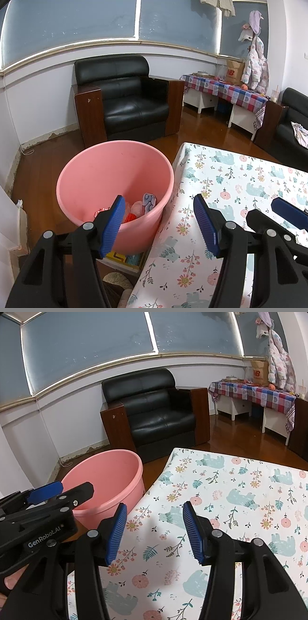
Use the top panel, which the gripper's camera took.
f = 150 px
Q: Which is farther away in this picture, the checked cloth near (x=227, y=90) or the black armchair near (x=126, y=102)? Use a full sentence.
A: Between the black armchair near (x=126, y=102) and the checked cloth near (x=227, y=90), the one that lies farther from the camera is the checked cloth.
Q: Estimate the camera's range to the pink bucket near (x=104, y=175). Round it. Use a full sentence.
A: The camera is separated from the pink bucket near (x=104, y=175) by 36 cm.
Q: how far between the black armchair near (x=126, y=102) and the colourful box near (x=126, y=259)
Round it. Use a full sentence.
A: In the real scene, the black armchair near (x=126, y=102) and the colourful box near (x=126, y=259) are separated by 116 cm, point to point.
Q: Estimate how far from the lens the colourful box near (x=126, y=259) is. Round it. Use a full sentence.
A: Seen from the camera, the colourful box near (x=126, y=259) lies at a depth of 32 cm.
Q: Measure the floral cloth near (x=244, y=180) to the pink bucket near (x=104, y=175), straight line. Round it. Use a full sentence.
A: The straight-line distance between the floral cloth near (x=244, y=180) and the pink bucket near (x=104, y=175) is 35 cm.
Q: Estimate the distance from the camera to the floral cloth near (x=244, y=180). Round it. Use a full sentence.
A: The estimated depth of the floral cloth near (x=244, y=180) from the camera is 30 cm.
